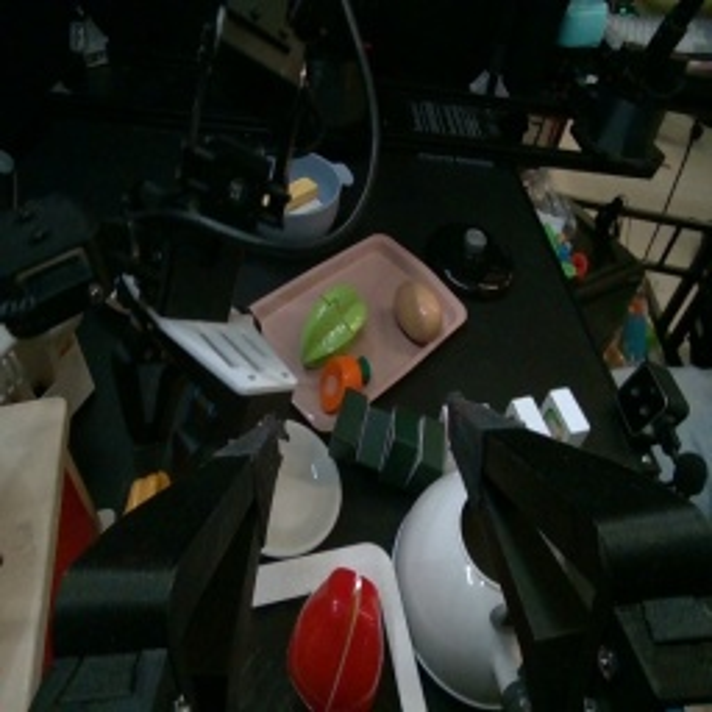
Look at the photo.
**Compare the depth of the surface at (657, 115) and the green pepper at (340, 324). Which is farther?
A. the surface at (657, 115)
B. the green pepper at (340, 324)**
A.

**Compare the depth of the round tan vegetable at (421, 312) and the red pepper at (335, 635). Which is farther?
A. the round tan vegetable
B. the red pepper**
A.

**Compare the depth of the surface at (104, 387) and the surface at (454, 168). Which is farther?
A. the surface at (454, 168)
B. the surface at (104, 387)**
A.

